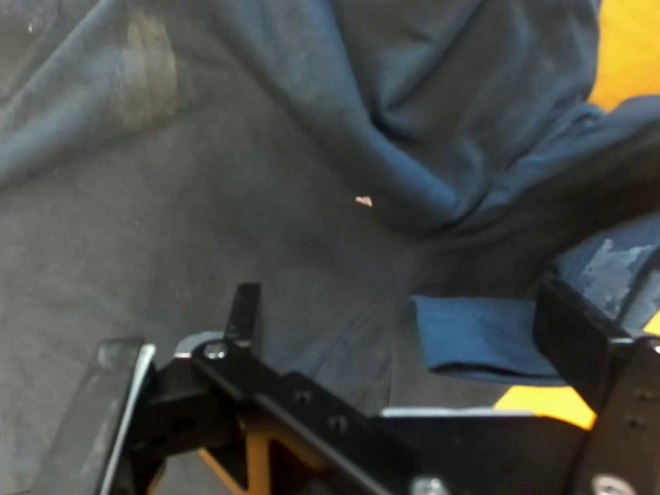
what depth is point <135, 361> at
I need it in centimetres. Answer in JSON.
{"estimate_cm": 10.4}
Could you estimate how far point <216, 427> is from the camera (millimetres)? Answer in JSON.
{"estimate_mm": 104}
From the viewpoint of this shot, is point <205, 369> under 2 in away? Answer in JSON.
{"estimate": false}
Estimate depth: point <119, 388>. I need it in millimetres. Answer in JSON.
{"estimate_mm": 96}
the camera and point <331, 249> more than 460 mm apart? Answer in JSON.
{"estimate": false}
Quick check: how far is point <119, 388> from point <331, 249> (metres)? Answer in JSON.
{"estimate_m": 0.114}
